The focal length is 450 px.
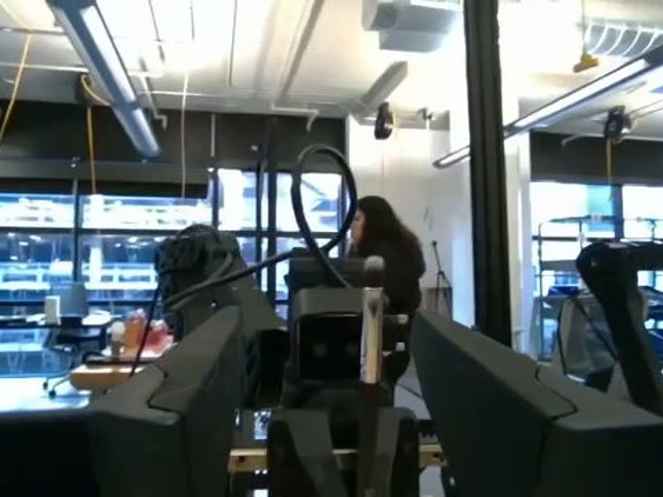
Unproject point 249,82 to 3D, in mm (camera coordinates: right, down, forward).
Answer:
(-780, -1568, 4174)

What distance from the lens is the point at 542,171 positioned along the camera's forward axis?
487.3 cm

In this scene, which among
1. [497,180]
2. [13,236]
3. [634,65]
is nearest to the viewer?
[497,180]

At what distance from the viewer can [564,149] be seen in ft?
16.196

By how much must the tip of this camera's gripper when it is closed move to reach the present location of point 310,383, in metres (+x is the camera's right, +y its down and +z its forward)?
(-0.014, 0.055, 0.140)

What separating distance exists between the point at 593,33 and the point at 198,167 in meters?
3.413

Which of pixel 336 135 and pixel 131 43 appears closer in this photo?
pixel 131 43

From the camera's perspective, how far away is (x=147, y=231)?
168.25 inches

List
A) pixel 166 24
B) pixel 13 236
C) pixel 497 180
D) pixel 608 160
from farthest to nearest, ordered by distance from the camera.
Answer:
pixel 608 160 → pixel 13 236 → pixel 166 24 → pixel 497 180

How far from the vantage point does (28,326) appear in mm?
3704

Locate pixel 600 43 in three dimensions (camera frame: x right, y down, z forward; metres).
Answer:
(1.751, -1.344, 3.059)

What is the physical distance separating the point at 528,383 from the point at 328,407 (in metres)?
0.184

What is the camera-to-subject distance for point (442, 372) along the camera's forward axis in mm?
89

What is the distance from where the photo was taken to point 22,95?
13.648 ft

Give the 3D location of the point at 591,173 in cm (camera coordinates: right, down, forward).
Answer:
(275.2, -80.0, 495.2)

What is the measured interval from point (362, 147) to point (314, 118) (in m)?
0.629

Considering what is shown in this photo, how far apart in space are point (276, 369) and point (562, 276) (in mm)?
5024

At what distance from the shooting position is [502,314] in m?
0.570

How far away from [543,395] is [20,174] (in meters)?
5.093

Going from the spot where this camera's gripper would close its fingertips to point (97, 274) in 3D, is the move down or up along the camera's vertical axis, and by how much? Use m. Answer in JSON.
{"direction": "down", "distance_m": 0.224}

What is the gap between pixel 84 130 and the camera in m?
4.269

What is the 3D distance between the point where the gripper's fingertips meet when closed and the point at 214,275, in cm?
37.3

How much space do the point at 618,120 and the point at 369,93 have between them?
2.584 meters

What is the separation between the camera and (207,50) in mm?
3697

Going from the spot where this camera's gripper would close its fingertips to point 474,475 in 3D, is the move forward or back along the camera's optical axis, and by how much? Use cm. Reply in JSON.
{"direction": "back", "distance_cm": 3.2}

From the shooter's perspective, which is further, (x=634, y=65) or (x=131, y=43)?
(x=131, y=43)

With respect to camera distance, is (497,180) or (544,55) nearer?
(497,180)
